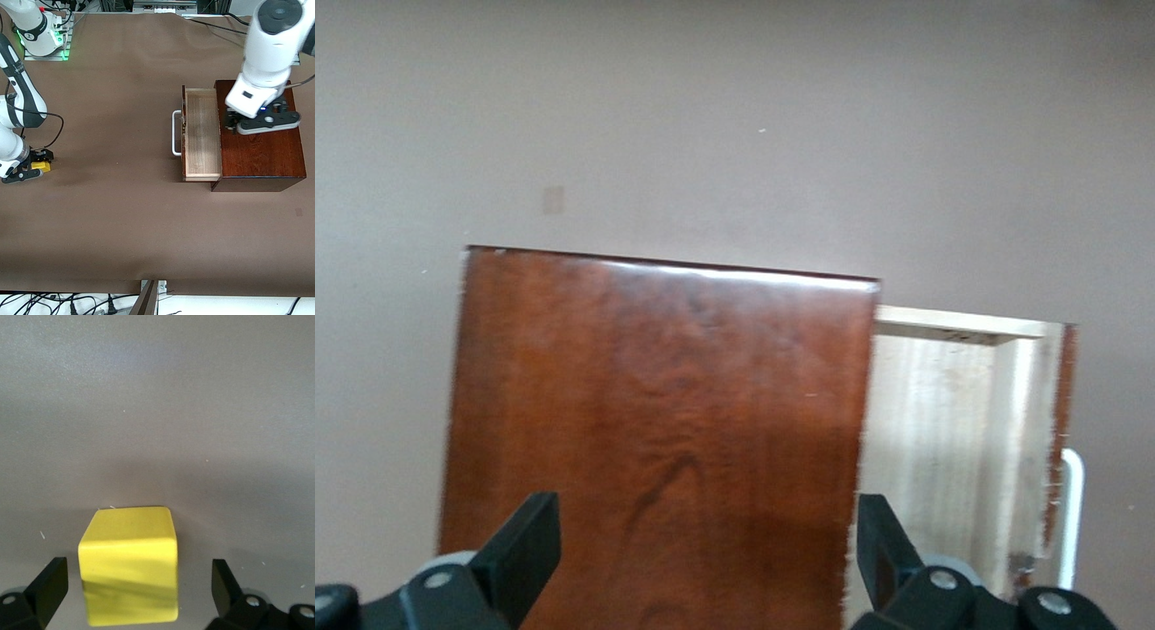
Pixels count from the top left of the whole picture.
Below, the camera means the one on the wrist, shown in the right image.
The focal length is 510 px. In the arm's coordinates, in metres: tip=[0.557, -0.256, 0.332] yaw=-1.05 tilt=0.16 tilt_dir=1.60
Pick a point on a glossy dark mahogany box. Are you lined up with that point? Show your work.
Glossy dark mahogany box: pixel (656, 434)
Spot straight below the gripper: (753, 423)
Error right in the picture: about -0.059 m
Error up in the picture: about -0.008 m
Picture right, in the arm's axes = (cos(yaw), sin(yaw)) = (cos(-1.05), sin(-1.05)) = (0.498, -0.867)
Picture up, in the arm's axes = (-sin(yaw), cos(yaw)) = (0.867, 0.498)
Move = error right * picture right + error up * picture up = -0.059 * (0.498, -0.867) + (-0.008) * (0.867, 0.498) = (-0.036, 0.047) m
New position = tip + move = (0.557, -0.256) + (-0.036, 0.047) = (0.521, -0.209) m
Distance to move = sqrt((-0.036)^2 + 0.047^2) = 0.059 m
Lined up (within 0.02 m)? 0.059 >= 0.02, so no
